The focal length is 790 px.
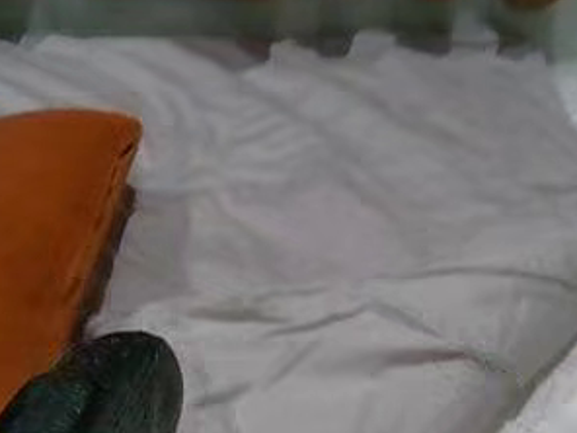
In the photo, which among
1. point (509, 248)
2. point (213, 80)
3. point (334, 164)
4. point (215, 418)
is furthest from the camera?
point (213, 80)

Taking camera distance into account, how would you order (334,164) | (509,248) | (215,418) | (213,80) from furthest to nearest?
1. (213,80)
2. (334,164)
3. (509,248)
4. (215,418)

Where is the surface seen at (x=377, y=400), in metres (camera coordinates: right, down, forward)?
(0.054, 0.113, 0.475)

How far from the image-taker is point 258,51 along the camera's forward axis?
1.196 metres

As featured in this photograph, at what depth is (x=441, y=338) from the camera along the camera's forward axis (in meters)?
0.511

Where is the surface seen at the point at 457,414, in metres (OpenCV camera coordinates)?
(0.104, 0.122, 0.472)

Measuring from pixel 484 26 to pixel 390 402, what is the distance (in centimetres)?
87.2

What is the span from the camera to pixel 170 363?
4.03 inches

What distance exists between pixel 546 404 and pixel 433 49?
2.487ft

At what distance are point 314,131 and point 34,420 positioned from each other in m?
0.889

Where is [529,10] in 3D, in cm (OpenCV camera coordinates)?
(33.2, -28.2, 110.0)

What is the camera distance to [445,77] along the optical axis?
3.588 feet

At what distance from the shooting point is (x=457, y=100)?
40.20 inches

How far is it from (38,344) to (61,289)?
6.2cm

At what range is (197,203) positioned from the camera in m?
0.809

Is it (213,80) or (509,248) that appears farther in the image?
(213,80)

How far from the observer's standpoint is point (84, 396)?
3.05 inches

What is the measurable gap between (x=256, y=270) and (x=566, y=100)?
58.0 cm

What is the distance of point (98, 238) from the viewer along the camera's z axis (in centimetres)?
58.7

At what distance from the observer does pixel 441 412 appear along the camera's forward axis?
47.0 cm

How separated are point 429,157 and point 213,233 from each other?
26.9cm

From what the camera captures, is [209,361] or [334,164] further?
[334,164]
